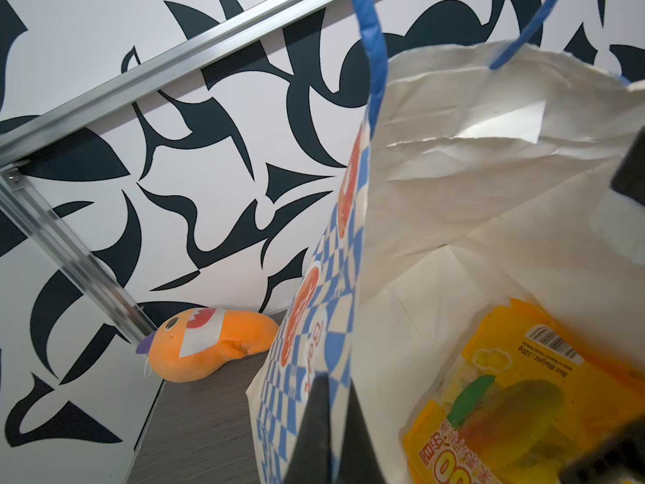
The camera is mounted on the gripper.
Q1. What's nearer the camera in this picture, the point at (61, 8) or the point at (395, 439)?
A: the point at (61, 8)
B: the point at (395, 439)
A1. B: the point at (395, 439)

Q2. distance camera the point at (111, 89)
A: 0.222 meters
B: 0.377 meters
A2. B: 0.377 meters

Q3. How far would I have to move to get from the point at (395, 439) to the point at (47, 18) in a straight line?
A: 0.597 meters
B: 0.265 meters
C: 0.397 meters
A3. A: 0.597 meters

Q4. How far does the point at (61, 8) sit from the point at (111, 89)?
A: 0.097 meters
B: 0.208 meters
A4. A: 0.097 meters

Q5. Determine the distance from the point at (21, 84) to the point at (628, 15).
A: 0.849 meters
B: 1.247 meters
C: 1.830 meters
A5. A: 0.849 meters

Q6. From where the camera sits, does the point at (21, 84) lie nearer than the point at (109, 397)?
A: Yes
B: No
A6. A: Yes

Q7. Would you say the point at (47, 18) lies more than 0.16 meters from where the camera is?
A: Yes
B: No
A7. A: Yes

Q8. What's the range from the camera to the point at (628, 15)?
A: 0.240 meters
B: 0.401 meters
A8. B: 0.401 meters

